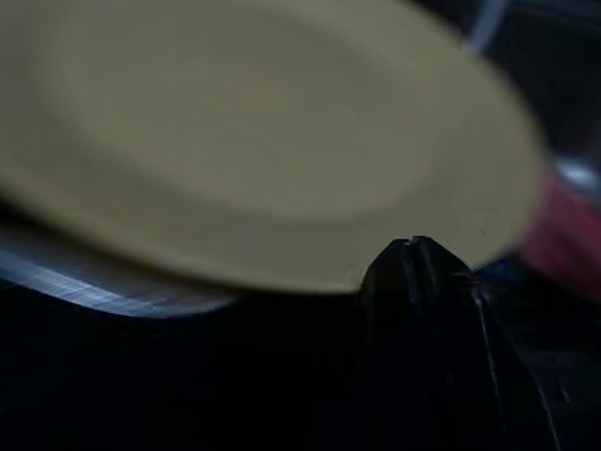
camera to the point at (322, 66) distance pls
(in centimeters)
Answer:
23.1 centimeters.
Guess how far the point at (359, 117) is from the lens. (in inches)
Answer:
8.5 inches.
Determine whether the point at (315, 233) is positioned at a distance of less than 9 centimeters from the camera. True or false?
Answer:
False.
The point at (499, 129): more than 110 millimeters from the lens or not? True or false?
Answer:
True.
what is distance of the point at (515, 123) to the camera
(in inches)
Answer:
8.6 inches.
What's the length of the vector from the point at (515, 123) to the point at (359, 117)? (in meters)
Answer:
0.061 meters.
